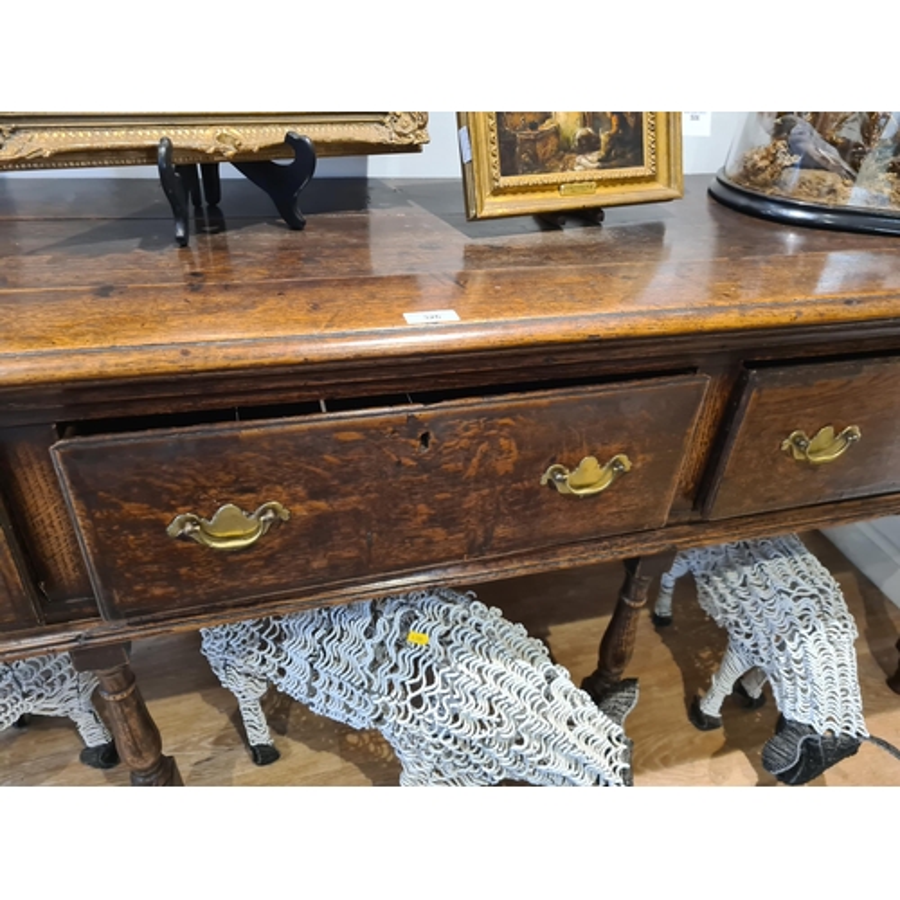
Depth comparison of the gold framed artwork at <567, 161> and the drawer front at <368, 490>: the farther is the gold framed artwork.
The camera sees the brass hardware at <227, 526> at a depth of 841 mm.
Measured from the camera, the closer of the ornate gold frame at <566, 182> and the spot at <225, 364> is the spot at <225, 364>.
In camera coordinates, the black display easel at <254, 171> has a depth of 989 mm.
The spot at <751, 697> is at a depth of 1343 mm.
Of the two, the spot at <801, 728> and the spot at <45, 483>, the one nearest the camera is the spot at <45, 483>.
